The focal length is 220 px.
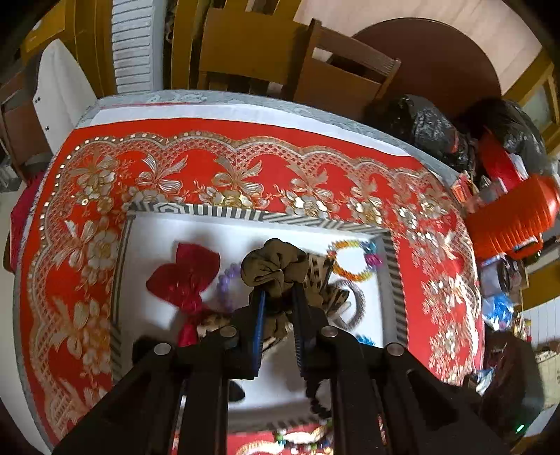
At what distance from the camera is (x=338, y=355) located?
67 mm

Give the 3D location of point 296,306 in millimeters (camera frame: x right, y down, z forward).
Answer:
(8, 35, 103)

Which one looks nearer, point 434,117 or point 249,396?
point 249,396

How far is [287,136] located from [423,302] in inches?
14.72

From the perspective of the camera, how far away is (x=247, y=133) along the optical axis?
12.69 inches

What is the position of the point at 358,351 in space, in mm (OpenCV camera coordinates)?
(29, 43, 68)

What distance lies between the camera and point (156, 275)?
0.17 m

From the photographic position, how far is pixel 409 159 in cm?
43.9

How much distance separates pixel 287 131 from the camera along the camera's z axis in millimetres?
351

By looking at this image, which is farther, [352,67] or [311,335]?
[352,67]

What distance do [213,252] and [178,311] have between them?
0.07 metres

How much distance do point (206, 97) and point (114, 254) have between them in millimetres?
322

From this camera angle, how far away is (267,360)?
20.0 centimetres

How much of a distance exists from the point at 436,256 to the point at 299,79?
0.68 meters

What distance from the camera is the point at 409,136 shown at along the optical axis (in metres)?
0.60

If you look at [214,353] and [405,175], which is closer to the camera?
[214,353]

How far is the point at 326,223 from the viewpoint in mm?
255

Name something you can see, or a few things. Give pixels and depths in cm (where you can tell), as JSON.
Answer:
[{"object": "red bow", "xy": [184, 277], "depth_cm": 18.9}, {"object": "purple bead bracelet", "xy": [225, 283]}]
